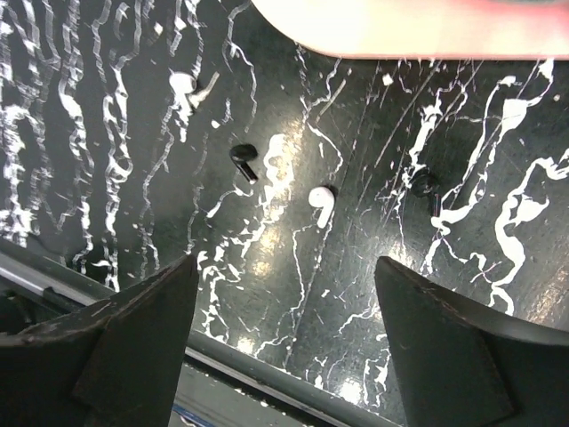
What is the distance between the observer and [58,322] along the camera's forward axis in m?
0.08

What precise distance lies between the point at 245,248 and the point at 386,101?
16.1 cm

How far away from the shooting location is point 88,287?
0.38 meters

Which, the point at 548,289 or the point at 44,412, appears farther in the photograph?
the point at 548,289

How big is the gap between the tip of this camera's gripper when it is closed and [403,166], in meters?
0.14

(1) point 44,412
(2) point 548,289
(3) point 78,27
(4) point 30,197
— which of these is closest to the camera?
(1) point 44,412

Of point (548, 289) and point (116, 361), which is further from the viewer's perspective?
point (548, 289)

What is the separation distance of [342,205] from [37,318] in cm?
38.4

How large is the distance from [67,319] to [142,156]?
0.26 metres

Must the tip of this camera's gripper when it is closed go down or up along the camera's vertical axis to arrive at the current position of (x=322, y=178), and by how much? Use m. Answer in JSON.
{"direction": "up", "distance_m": 0.049}

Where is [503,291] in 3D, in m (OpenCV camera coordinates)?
(0.149, 0.051, 0.238)

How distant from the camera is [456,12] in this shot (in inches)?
7.30

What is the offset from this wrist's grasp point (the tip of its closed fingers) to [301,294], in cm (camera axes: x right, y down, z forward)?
(1.3, 4.6, 14.3)

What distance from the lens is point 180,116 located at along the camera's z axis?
0.962 ft

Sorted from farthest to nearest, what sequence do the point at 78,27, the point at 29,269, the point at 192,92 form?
the point at 29,269, the point at 78,27, the point at 192,92

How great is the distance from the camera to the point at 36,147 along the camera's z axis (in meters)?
0.36

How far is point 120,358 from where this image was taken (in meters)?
0.08

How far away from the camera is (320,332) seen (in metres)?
0.29

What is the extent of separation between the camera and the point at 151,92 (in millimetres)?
298

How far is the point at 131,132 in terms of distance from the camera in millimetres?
314

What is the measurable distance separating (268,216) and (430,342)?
0.21 metres

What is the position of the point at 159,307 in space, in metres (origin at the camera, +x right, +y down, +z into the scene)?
(-0.039, 0.027, 0.106)

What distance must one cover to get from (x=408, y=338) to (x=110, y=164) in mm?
317

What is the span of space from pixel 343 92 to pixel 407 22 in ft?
0.20

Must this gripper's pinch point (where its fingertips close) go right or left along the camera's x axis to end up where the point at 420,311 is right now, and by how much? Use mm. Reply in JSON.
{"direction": "right", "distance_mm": 38}

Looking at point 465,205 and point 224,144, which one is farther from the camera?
point 224,144

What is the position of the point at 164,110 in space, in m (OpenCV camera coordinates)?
(-0.106, -0.091, 0.297)
